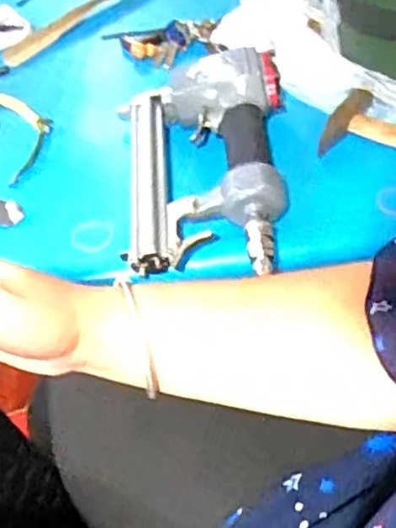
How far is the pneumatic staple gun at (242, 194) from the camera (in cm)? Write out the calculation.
Edges: (254, 49), (255, 273)
Real span ≈ 20.8 cm
Span in the image = sqrt((255 - 254)^2 + (273 - 49)^2) = 224 px
Focal length ≈ 630 px
Distance from the camera = focal length * real span / span in the image = 630 * 20.8 / 224 = 58.5 cm
